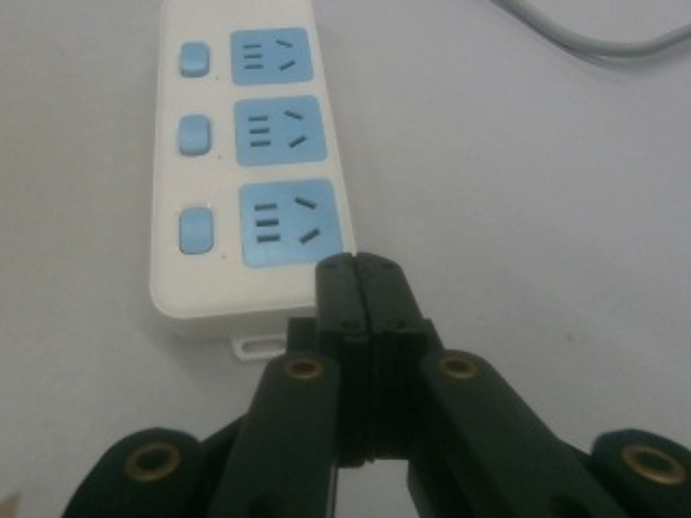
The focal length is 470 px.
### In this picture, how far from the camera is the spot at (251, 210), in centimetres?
Approx. 16.6 centimetres

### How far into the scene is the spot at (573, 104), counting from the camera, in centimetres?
Approx. 24.5 centimetres

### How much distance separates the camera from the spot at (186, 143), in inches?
Approx. 6.9 inches

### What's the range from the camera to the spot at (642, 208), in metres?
Approx. 0.220 metres

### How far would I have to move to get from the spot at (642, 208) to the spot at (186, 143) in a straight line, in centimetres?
Approx. 20.0 centimetres

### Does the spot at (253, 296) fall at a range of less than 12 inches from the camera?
Yes

